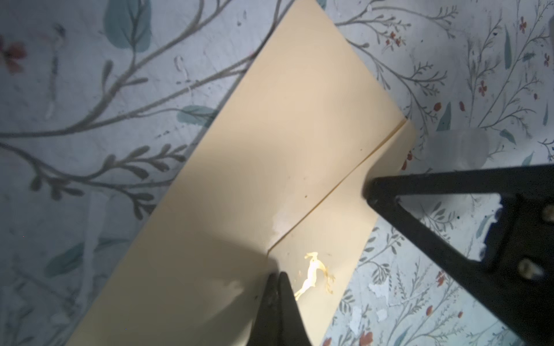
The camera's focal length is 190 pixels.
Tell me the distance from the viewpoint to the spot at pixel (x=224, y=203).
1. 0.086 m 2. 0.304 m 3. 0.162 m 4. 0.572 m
1.

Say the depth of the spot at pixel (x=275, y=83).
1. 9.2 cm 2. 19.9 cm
1.

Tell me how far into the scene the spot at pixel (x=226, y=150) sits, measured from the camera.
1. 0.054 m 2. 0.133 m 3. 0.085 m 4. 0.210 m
3.

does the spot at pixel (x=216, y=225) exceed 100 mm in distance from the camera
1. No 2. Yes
1.

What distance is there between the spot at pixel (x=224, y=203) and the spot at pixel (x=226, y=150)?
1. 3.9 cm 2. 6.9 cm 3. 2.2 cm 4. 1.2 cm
3.

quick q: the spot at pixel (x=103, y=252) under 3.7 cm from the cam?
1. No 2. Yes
1.

